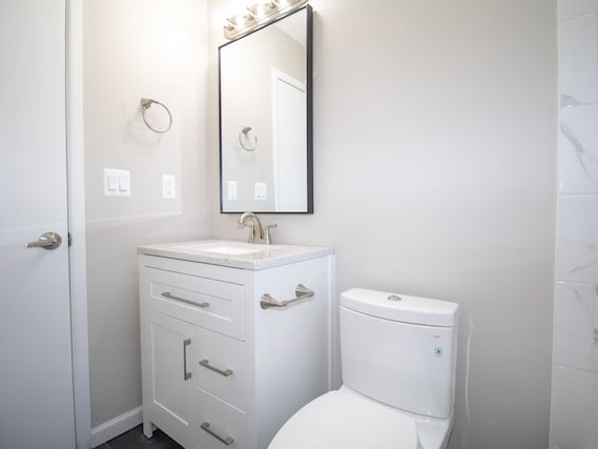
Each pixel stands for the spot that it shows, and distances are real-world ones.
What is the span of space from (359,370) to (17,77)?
1727mm

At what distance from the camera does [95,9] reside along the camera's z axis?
1367mm

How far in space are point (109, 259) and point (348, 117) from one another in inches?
52.3

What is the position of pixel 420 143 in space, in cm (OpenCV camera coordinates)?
(47, -31, 112)

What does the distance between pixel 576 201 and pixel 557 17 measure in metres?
0.55

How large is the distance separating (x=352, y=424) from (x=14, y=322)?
1.35 metres

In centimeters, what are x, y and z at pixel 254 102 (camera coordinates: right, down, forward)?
(-24, -68, 162)

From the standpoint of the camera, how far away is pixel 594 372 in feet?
2.63

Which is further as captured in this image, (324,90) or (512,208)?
(324,90)

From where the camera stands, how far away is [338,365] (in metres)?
1.37

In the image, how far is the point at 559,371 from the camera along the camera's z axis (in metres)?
0.85

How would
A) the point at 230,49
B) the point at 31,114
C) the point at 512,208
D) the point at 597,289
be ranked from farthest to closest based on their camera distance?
the point at 230,49
the point at 31,114
the point at 512,208
the point at 597,289

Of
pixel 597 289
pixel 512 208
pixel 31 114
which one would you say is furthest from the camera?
pixel 31 114

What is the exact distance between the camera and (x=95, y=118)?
54.1 inches

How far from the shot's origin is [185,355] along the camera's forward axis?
1187 millimetres

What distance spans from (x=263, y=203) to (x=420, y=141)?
0.85m

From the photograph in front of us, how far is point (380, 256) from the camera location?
1232 mm

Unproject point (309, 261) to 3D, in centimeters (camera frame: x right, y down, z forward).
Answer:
(5, 16, 122)

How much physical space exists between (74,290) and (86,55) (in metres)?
1.07

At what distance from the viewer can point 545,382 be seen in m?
0.91

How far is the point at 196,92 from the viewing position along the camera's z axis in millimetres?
1781

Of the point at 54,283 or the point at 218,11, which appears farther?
the point at 218,11

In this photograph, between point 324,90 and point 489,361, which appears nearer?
point 489,361
